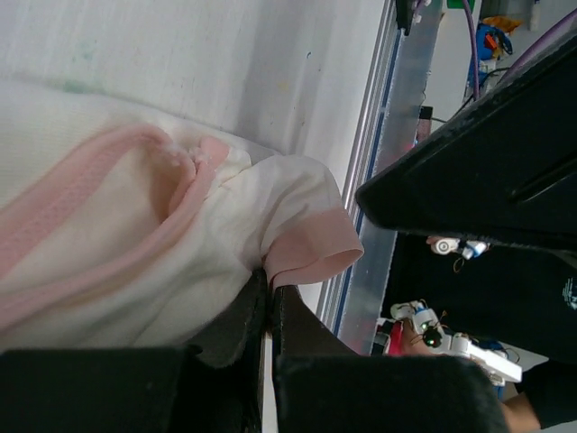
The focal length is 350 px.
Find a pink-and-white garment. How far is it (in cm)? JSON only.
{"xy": [141, 214], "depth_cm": 8.2}
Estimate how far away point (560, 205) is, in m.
0.077
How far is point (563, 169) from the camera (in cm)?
7.6
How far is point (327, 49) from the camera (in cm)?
18.6
